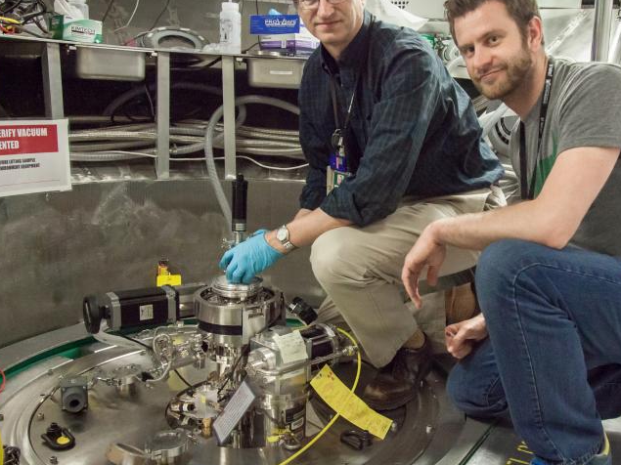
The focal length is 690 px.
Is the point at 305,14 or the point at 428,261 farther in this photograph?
the point at 305,14

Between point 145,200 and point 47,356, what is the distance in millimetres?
681

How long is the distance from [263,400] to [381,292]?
435mm

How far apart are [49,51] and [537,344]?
1.85 m

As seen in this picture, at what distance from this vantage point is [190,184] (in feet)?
8.99

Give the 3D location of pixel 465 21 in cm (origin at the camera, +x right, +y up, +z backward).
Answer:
(31, 43, -136)

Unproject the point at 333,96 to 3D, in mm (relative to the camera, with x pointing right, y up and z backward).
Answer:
(69, 393, -1973)

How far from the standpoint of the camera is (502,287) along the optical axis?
1276 millimetres

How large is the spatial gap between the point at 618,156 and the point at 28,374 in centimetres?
177

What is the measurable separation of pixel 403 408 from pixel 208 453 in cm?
56

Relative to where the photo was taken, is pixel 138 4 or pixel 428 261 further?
pixel 138 4

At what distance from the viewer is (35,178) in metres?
2.34

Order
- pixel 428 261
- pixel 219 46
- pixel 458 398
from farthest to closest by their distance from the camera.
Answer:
pixel 219 46 > pixel 458 398 > pixel 428 261

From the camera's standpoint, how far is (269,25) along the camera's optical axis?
265cm

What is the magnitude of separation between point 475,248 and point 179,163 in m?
1.78

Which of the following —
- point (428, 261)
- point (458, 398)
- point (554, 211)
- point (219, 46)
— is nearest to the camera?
point (554, 211)

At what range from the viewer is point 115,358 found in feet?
7.37

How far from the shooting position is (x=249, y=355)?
5.43 feet

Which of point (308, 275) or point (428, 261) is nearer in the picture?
point (428, 261)

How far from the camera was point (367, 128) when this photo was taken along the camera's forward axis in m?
1.94

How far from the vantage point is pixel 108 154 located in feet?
8.72

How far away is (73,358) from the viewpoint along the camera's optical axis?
2.29 m

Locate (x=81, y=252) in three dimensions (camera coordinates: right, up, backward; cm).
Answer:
(-82, -7, -256)
